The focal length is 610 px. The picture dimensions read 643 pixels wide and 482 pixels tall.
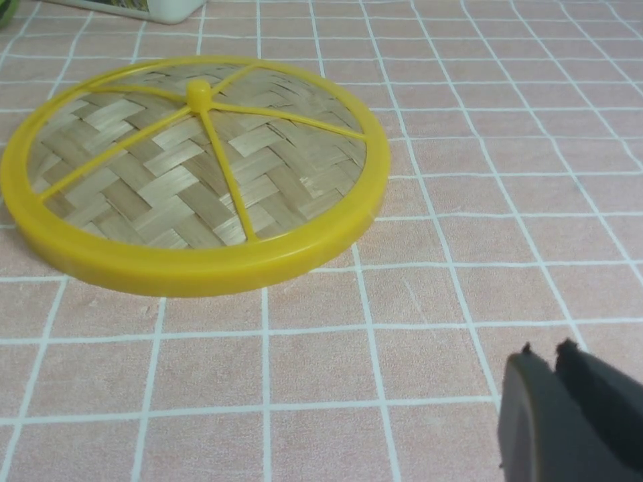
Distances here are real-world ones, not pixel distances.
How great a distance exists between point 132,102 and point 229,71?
0.243 ft

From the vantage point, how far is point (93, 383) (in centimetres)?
25.5

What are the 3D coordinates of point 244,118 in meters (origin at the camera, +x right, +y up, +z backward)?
(-0.044, 0.071, -0.352)

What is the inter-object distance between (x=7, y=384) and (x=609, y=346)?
26.7cm

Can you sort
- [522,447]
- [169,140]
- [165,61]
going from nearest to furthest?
[522,447] → [169,140] → [165,61]

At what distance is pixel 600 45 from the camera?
0.530 meters

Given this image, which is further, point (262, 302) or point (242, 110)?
point (242, 110)

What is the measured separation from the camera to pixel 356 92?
0.452 metres

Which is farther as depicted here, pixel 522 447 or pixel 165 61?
pixel 165 61

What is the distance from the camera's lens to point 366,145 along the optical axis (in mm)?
365

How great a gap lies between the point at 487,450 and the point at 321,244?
122 mm

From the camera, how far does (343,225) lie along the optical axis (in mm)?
312

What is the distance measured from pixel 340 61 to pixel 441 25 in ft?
0.391

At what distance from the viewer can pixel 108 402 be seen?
9.79 inches

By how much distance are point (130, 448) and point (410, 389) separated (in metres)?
0.116

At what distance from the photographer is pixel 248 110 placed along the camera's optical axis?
35.6 centimetres

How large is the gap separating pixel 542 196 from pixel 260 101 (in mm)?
178

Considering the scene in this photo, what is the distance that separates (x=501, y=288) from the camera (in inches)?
12.10

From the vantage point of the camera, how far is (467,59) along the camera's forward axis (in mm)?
497

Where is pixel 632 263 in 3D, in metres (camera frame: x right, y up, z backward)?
(0.164, -0.012, -0.326)

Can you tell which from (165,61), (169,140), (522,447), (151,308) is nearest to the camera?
(522,447)

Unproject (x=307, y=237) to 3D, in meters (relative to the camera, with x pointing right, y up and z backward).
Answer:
(-0.007, 0.002, -0.302)

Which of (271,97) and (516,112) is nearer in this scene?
(271,97)
